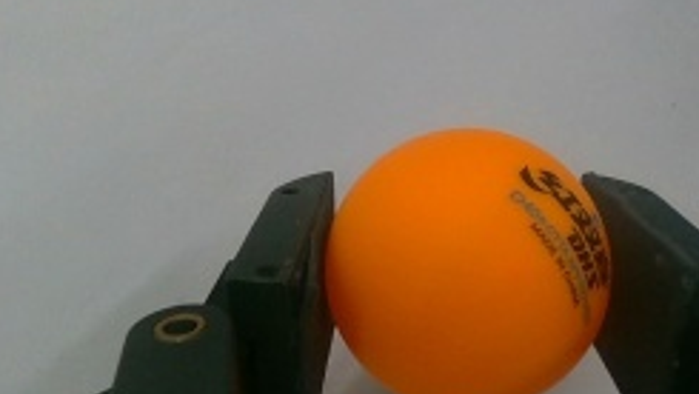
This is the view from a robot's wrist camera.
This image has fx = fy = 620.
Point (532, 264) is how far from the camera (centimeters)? 6.6 centimeters
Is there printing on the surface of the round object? Yes, there is
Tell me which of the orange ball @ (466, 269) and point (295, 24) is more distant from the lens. Point (295, 24)
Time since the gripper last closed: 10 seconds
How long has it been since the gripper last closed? It has been 10 seconds since the gripper last closed.
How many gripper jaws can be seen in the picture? Two jaws
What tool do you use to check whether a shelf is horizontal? A spirit level
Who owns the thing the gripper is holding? I can't tell who owns it from a photo.
